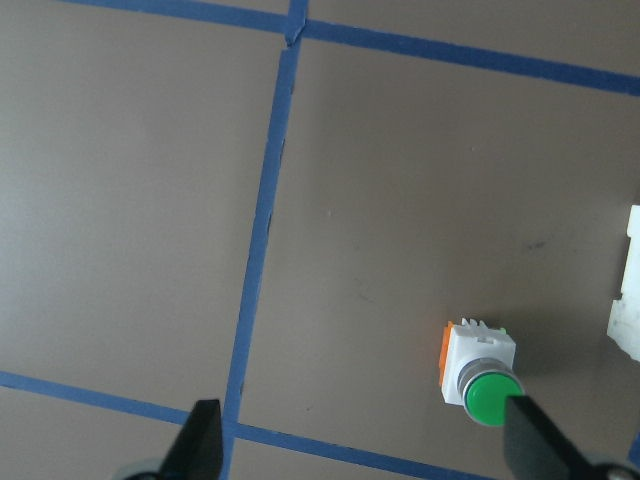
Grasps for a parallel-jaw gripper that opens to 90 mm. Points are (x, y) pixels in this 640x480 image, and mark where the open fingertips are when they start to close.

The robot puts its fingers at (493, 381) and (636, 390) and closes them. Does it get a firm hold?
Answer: No

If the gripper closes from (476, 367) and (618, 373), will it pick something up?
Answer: No

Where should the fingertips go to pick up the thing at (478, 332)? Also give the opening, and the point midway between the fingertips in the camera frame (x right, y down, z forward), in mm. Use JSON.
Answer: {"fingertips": [[424, 352], [529, 380]], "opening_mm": 53, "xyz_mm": [76, 65, 232]}

